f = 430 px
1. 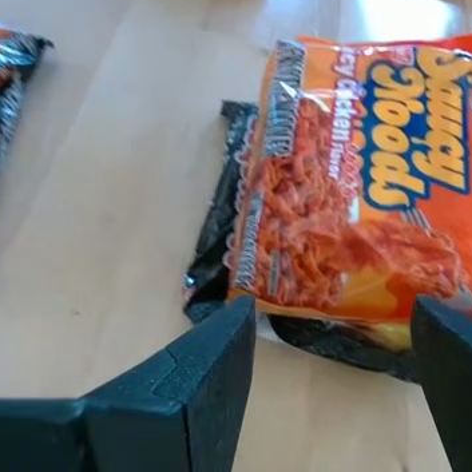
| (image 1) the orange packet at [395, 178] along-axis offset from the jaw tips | 0.063 meters. |
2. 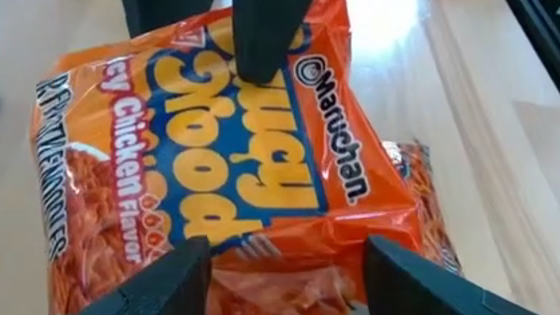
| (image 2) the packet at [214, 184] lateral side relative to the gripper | Left. |
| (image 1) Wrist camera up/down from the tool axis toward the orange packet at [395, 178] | Up. |
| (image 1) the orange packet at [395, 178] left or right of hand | Right. |
